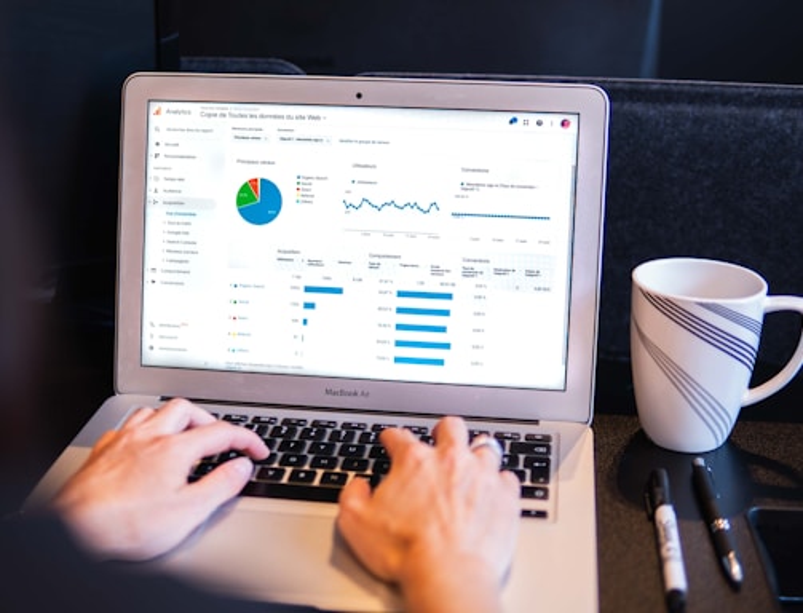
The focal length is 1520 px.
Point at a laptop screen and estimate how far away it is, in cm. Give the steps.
Position in the image: (358, 243)
Edge pixels: (144, 230), (569, 253)
Span in pixels = √((569 − 144)² + (253 − 230)²) = 426 px
Physical span ≈ 28.4 cm
Depth = focal length × physical span / span in pixels = 1520 × 28.4 / 426 = 101.3 cm
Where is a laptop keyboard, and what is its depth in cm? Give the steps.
Position in the image: (366, 458)
Edge pixels: (203, 458), (551, 465)
Span in pixels = √((551 − 203)² + (465 − 458)²) = 348 px
Physical span ≈ 22.1 cm
Depth = focal length × physical span / span in pixels = 1520 × 22.1 / 348 = 96.5 cm
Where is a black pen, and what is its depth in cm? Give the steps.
Position in the image: (715, 522)
Edge pixels: (695, 458), (738, 588)
Span in pixels = √((738 − 695)² + (588 − 458)²) = 137 px
Physical span ≈ 8.2 cm
Depth = focal length × physical span / span in pixels = 1520 × 8.2 / 137 = 91.0 cm
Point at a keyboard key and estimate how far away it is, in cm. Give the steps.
Position in the image: (291, 490)
Edge pixels: (243, 489), (339, 495)
Span in pixels = √((339 − 243)² + (495 − 489)²) = 96 px
Physical span ≈ 5.9 cm
Depth = focal length × physical span / span in pixels = 1520 × 5.9 / 96 = 93.4 cm
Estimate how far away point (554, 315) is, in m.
1.004
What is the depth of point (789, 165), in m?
1.080
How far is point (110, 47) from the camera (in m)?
1.097
